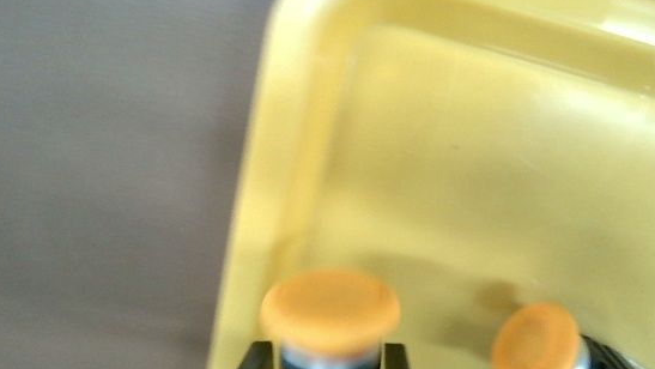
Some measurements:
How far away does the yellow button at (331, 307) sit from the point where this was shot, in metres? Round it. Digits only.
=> 0.14
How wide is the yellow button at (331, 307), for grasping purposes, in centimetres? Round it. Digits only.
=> 4
